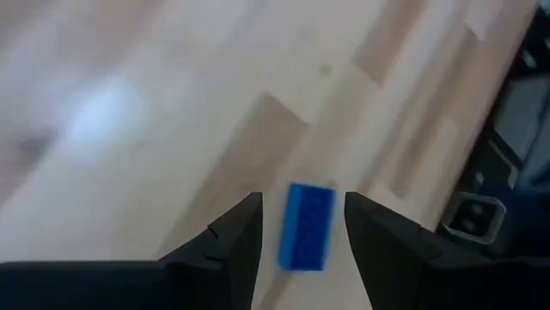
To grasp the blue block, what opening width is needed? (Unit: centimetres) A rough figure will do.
4 cm.

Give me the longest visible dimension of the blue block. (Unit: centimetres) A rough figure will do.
6 cm.

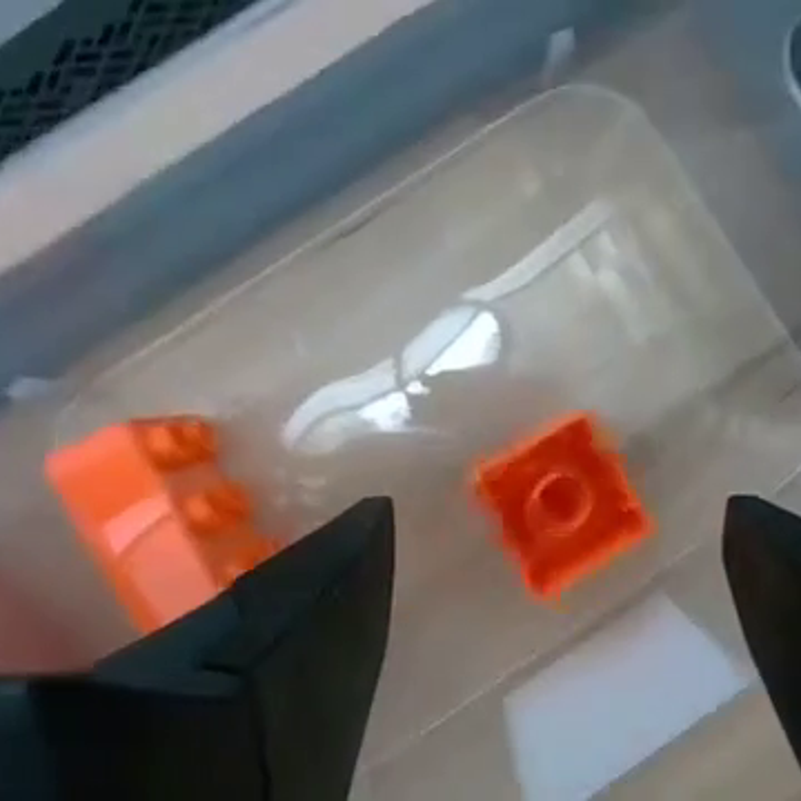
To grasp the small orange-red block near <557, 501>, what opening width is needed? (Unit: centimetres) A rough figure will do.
3 cm.

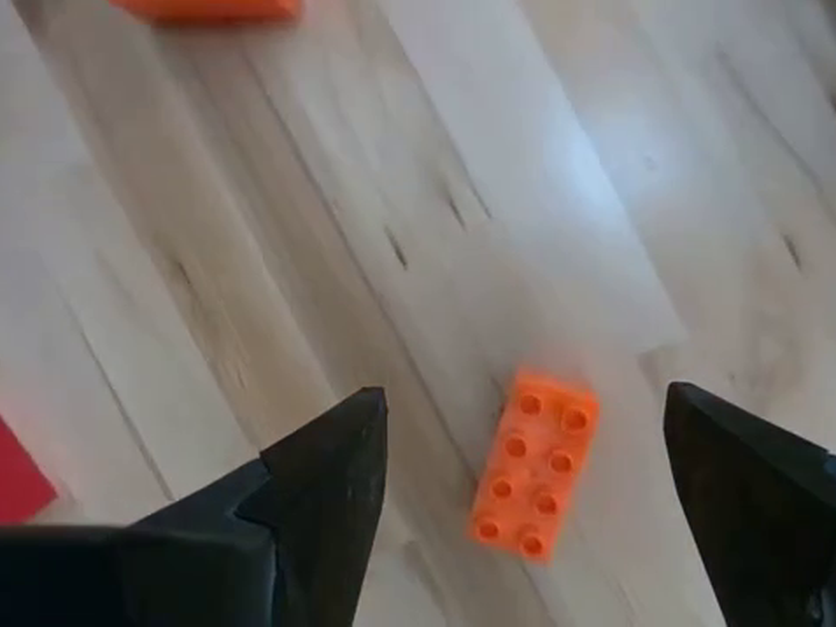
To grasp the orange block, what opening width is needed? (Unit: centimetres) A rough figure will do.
3 cm.

